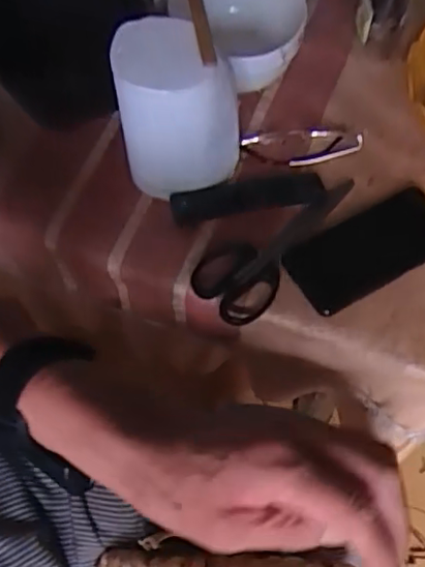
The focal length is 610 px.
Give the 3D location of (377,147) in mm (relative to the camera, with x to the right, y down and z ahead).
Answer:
(166, -129, 653)

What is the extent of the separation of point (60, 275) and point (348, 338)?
30.5cm

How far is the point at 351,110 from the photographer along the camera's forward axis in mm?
687

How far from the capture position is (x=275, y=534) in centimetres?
28.1

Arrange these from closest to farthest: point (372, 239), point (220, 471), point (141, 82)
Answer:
point (220, 471) < point (141, 82) < point (372, 239)

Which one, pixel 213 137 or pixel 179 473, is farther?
pixel 213 137

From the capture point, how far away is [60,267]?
0.644 metres

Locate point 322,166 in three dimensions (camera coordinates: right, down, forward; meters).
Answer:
(0.112, -0.112, 0.659)

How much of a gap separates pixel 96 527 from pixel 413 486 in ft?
2.068

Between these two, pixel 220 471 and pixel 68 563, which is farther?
pixel 68 563

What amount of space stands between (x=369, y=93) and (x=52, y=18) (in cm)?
32.5

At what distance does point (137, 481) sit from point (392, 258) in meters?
0.384

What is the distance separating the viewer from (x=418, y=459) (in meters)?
0.921

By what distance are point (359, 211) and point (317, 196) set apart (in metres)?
0.043

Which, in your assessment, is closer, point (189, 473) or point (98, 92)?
point (189, 473)

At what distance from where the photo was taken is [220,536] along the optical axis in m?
0.282

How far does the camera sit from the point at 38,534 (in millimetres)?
403

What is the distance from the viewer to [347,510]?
0.842ft

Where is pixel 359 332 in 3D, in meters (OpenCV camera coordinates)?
(0.134, 0.047, 0.557)

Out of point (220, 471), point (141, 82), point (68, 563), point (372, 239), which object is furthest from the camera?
point (372, 239)

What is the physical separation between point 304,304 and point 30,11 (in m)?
0.385

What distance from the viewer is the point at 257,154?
2.159 ft

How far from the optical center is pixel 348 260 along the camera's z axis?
0.601 metres
